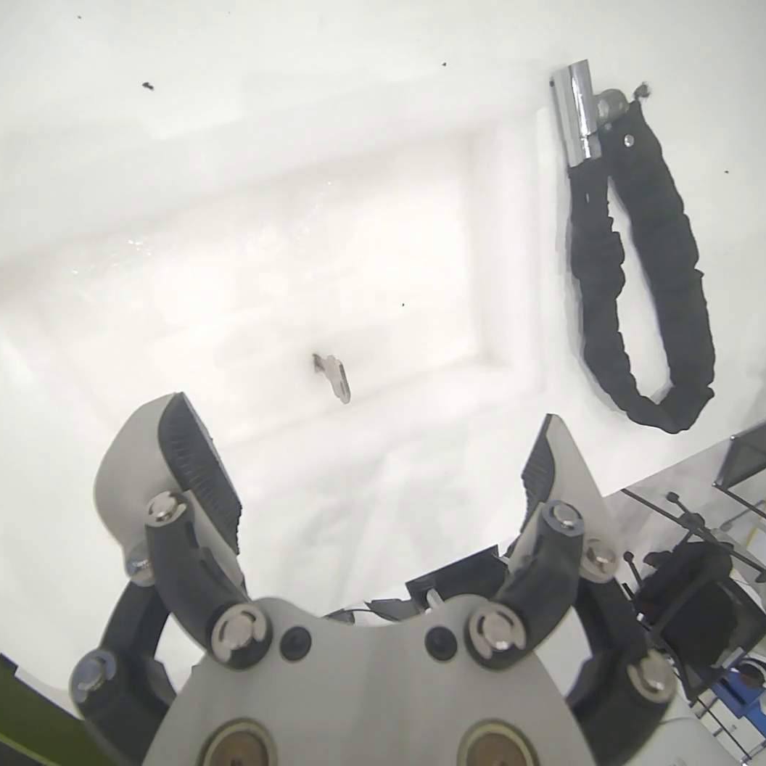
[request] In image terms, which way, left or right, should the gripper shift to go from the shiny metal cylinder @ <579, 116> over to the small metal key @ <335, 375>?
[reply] left
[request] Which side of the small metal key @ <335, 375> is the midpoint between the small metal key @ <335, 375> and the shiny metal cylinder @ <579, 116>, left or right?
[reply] right
